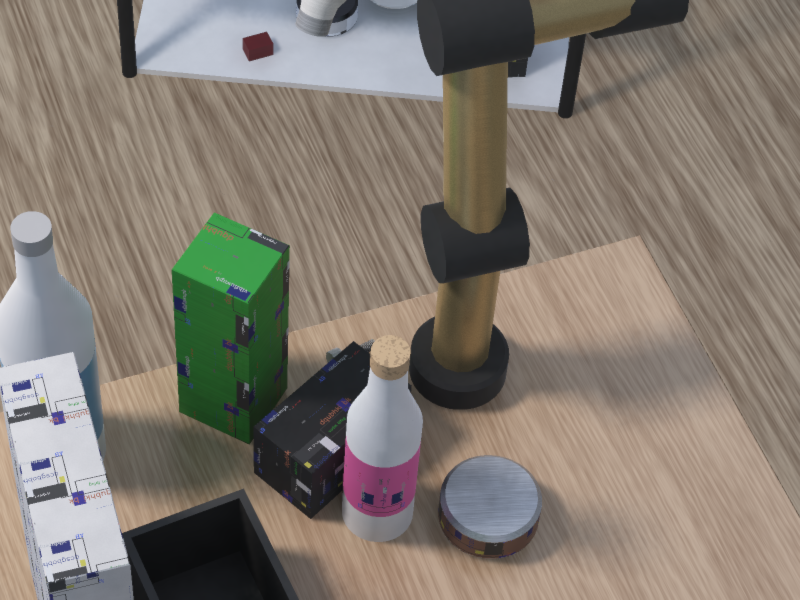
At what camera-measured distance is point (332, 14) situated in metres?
1.851

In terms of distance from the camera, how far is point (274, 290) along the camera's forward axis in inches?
68.18

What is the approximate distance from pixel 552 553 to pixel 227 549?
27.0 cm

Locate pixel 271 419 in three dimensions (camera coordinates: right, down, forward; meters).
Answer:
(-0.106, 0.098, 1.775)

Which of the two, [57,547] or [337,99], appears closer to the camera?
[57,547]

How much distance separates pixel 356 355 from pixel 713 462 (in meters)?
0.323

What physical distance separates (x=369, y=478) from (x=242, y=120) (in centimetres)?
123.7

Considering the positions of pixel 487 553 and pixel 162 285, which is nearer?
pixel 487 553

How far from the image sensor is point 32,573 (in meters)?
1.728

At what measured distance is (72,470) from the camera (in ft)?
4.873

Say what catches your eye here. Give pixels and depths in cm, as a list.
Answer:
- bottle (382,447): 168.1 cm

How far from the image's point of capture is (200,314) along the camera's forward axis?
1728 millimetres

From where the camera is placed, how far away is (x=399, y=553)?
70.40 inches

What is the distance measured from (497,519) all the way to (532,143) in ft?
3.872

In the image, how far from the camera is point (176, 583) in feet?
5.764

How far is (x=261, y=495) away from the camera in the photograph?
5.955ft

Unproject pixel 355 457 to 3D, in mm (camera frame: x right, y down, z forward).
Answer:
(-35, 125, 1708)

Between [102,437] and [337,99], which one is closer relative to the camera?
[102,437]
